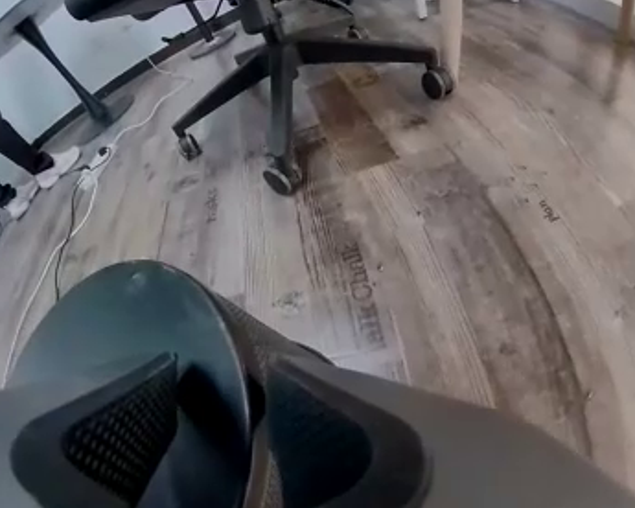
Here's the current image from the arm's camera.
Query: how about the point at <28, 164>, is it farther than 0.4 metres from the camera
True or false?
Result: true
